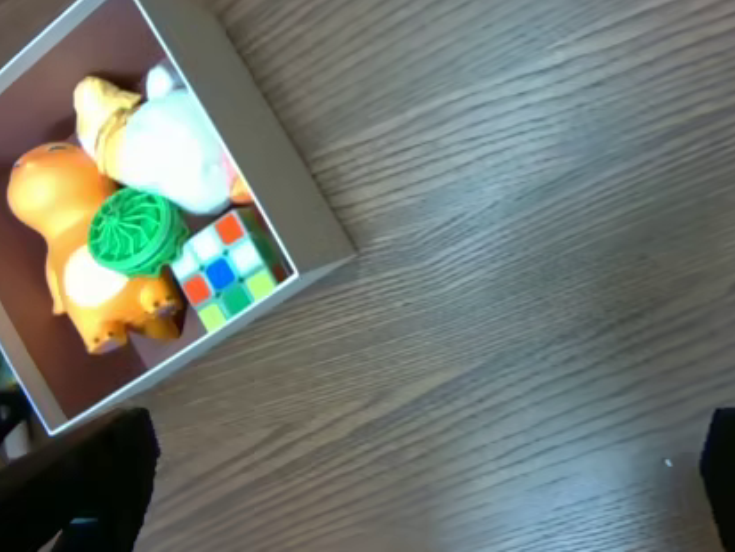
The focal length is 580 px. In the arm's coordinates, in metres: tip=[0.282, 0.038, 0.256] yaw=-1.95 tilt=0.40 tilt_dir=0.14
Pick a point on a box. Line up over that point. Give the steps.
Box: pixel (283, 178)
Spot straight below the gripper: (511, 250)
Offset right in the image: about -0.131 m
Offset up in the image: about 0.043 m
Image right, in the arm's axes = (cos(yaw), sin(yaw)) = (cos(-1.95), sin(-1.95)) = (-0.370, -0.929)
Image up, in the arm's axes = (-sin(yaw), cos(yaw)) = (0.929, -0.370)
Move = offset right * image right + offset up * image up = -0.131 * (-0.370, -0.929) + 0.043 * (0.929, -0.370) = (0.088, 0.106) m
Target = tip + move = (0.282, 0.038) + (0.088, 0.106) = (0.370, 0.144) m
Distance to move = sqrt(0.088^2 + 0.106^2) = 0.138 m
Already lined up (within 0.02 m)? 0.138 >= 0.02, so no
